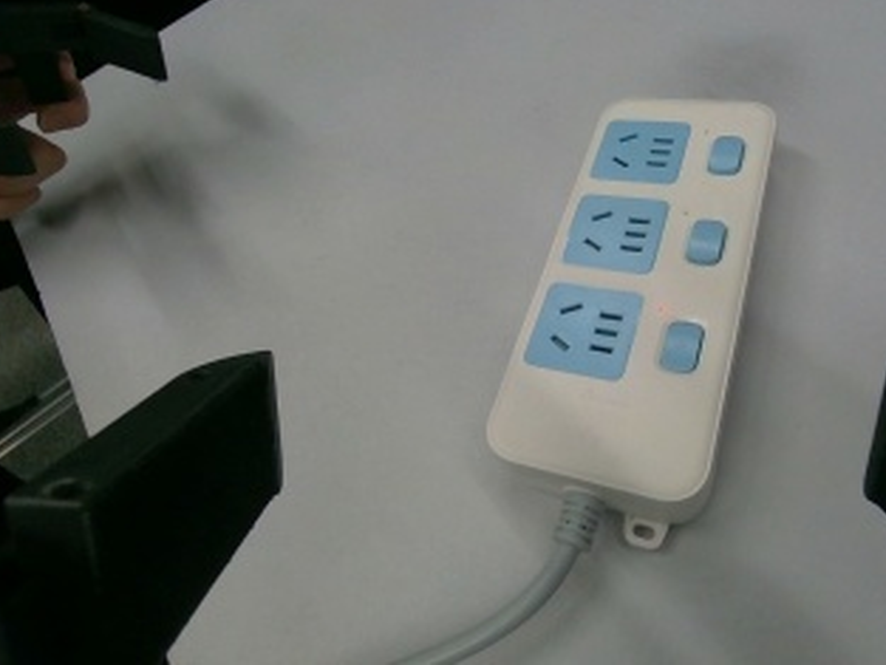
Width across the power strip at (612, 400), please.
2.7 in
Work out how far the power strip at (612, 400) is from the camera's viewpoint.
7.6 in
